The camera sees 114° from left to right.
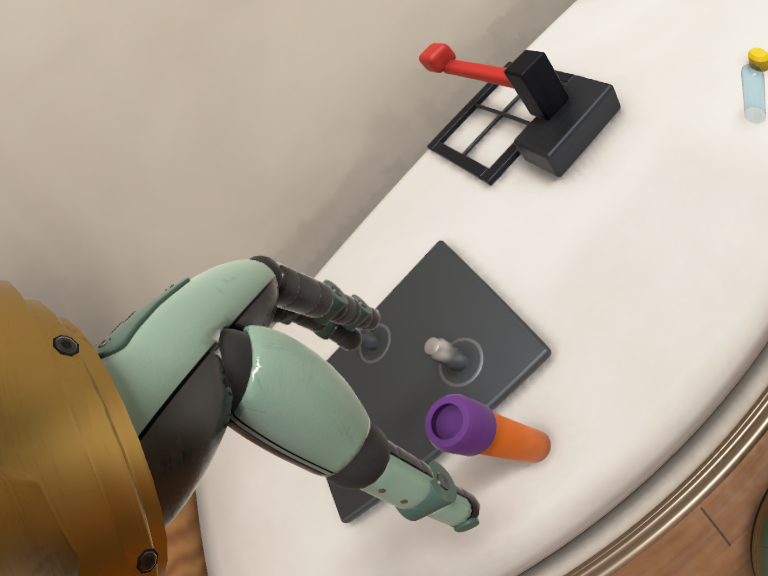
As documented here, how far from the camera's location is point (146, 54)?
35.0 centimetres

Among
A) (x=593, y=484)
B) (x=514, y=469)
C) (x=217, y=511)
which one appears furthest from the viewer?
(x=217, y=511)

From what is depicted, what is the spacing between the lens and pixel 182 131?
426 millimetres

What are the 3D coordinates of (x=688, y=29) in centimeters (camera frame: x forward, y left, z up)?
(24.9, -31.6, 26.8)

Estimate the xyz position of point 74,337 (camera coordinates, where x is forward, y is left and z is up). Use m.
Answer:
(0.045, 0.046, -0.007)

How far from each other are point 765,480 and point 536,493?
91.6 centimetres

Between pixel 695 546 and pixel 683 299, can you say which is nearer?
pixel 683 299

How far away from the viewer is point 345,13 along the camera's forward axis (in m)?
0.414

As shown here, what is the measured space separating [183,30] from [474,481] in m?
0.552

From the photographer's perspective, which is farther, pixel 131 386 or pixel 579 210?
pixel 579 210

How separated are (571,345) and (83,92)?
585 mm

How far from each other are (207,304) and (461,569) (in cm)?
25.0

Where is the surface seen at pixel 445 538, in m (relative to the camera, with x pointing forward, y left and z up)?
(0.231, -0.043, -0.176)

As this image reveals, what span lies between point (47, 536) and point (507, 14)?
0.680 metres

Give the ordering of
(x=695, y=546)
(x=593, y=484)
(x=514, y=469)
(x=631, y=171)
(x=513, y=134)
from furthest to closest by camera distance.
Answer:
(x=695, y=546), (x=513, y=134), (x=631, y=171), (x=514, y=469), (x=593, y=484)

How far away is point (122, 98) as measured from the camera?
36.7 centimetres

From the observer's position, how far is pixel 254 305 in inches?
3.59

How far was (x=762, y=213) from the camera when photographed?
0.547 ft

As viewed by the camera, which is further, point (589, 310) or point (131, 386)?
point (589, 310)

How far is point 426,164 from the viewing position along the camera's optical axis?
0.442 meters

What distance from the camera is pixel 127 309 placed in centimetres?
52.6

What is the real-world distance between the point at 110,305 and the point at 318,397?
0.603 metres

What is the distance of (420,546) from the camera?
0.784ft
